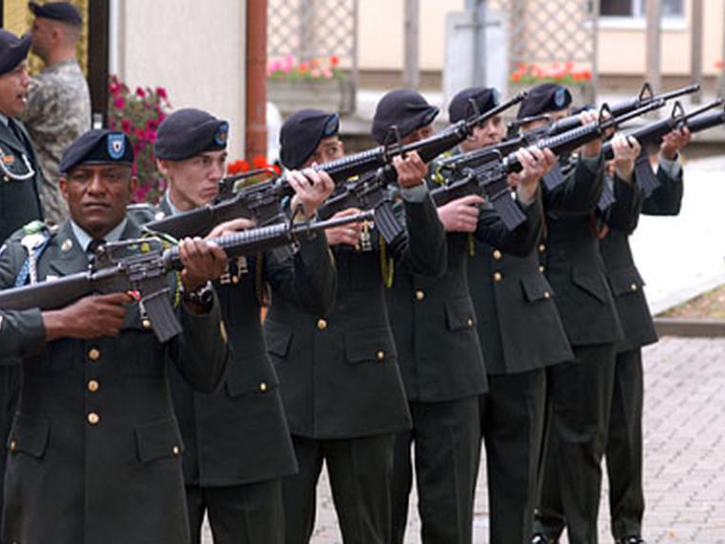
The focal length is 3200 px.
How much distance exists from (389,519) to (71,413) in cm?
262

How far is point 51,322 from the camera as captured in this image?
8.32 metres

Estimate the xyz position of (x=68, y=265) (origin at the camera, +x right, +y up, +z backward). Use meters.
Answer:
(-0.80, 0.02, -8.69)

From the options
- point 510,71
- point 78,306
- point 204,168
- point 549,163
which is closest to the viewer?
point 78,306

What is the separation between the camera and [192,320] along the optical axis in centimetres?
851

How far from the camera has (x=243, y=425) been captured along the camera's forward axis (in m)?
9.78

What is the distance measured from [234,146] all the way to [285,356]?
36.8 feet

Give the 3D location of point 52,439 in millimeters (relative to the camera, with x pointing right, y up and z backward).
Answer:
(-834, -449, -8590)

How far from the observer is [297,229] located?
8.81 metres

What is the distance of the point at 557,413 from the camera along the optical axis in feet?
44.2

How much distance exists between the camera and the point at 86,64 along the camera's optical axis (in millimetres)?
18182

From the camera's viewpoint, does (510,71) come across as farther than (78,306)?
Yes

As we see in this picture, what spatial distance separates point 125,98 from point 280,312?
8.01m

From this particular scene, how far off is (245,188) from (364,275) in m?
1.15

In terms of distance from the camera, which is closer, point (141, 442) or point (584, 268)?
point (141, 442)

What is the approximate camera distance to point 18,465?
8.69m

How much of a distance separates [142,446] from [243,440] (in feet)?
3.75

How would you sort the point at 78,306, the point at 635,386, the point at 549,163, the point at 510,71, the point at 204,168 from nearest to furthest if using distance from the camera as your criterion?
the point at 78,306 < the point at 204,168 < the point at 549,163 < the point at 635,386 < the point at 510,71

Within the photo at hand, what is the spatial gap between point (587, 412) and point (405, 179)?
2.99 m

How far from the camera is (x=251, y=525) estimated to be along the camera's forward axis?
9.67m

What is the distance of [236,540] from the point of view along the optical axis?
9.63 metres

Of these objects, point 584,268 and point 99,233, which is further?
point 584,268

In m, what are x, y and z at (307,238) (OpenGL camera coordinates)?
(-0.16, 0.10, -9.37)
